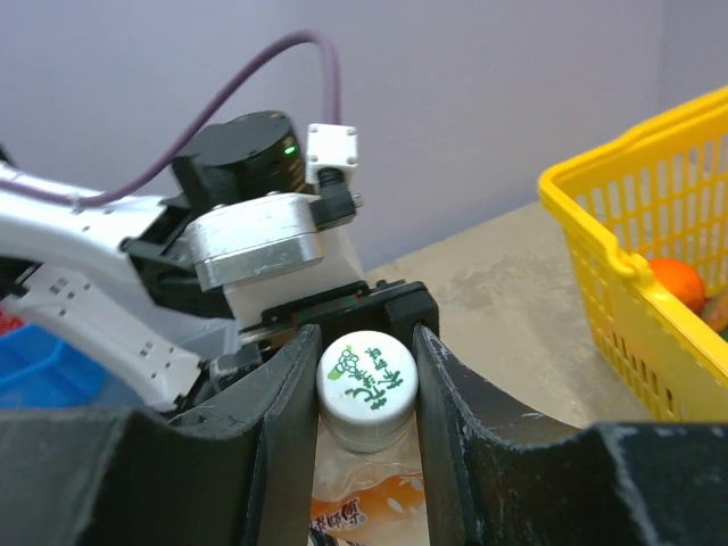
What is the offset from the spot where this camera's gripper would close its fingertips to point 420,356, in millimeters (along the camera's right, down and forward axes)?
(15, 4, -21)

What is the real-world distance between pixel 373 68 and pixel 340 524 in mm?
601

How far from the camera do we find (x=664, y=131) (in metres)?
0.40

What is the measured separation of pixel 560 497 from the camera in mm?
41

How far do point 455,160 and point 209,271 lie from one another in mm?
645

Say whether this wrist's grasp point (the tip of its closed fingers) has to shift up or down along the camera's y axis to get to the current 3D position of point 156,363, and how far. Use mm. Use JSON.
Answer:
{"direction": "down", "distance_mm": 73}

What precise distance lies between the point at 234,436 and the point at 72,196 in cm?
34.4

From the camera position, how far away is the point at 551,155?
0.75 metres

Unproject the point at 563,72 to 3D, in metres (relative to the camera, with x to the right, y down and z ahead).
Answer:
(0.289, -0.315, 0.673)

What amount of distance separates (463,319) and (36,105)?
640mm

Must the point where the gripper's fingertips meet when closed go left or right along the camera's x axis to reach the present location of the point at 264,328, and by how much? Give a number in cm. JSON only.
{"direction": "left", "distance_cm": 4.5}

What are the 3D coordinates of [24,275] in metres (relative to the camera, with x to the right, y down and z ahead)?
(-0.320, -0.004, 0.406)

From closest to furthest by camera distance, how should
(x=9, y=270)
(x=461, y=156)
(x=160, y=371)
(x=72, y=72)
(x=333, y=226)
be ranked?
1. (x=333, y=226)
2. (x=9, y=270)
3. (x=160, y=371)
4. (x=72, y=72)
5. (x=461, y=156)

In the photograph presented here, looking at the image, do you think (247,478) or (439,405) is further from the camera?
(439,405)

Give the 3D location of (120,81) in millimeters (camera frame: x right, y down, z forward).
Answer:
(-332, -260, 579)

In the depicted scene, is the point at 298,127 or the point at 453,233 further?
the point at 453,233

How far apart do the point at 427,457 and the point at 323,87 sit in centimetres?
61.1

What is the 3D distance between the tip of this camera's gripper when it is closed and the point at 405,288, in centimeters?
5.3

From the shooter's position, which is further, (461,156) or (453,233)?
(453,233)

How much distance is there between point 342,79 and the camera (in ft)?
2.05

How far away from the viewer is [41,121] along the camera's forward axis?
59.2 cm

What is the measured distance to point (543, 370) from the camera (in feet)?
1.76

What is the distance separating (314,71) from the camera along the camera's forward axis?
2.015ft

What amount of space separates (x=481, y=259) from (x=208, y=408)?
2.179ft

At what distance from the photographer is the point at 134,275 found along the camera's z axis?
11.50 inches

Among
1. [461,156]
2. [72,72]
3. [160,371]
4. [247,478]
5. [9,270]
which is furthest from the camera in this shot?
[461,156]

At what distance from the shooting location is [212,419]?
0.236ft
